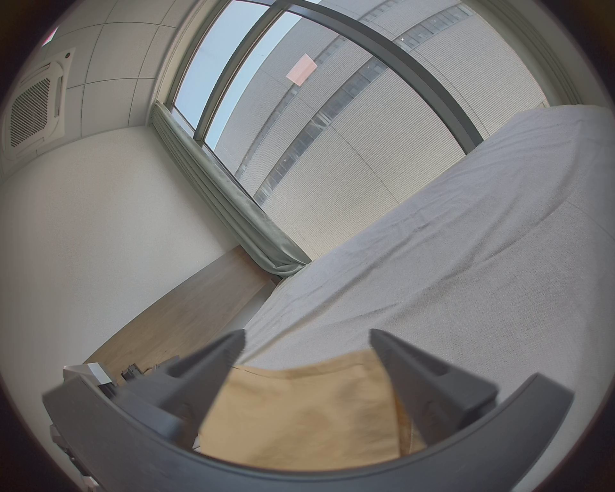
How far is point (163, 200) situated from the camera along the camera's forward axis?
1.105 metres

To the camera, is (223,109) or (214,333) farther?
(223,109)

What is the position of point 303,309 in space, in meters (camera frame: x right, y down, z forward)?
(-0.015, 0.227, 0.576)

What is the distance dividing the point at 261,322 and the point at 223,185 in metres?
1.042

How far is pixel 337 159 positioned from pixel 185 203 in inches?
51.71

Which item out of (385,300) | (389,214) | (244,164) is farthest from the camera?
(244,164)

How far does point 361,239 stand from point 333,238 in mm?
403

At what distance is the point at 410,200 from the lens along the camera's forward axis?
692 mm

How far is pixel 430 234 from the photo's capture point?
362 mm

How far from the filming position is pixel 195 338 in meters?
0.777

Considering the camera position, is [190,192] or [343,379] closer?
[343,379]

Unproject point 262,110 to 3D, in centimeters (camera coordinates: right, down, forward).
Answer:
(-33.2, -98.4, 96.9)

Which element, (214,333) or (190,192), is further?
(190,192)

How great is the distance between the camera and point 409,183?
83.8cm

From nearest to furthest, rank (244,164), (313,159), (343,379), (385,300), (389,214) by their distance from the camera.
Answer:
(343,379) < (385,300) < (389,214) < (313,159) < (244,164)

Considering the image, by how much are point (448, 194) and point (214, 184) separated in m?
1.484

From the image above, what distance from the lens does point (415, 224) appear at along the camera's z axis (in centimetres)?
46.9

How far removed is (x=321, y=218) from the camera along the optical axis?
115.9 centimetres

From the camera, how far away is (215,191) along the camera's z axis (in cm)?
121.7

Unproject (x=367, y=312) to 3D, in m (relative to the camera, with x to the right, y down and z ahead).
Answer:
(0.123, 0.137, 0.319)

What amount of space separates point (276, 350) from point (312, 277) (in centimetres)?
45.3

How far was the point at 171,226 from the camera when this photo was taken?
3.494 ft

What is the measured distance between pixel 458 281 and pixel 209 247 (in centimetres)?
142.3
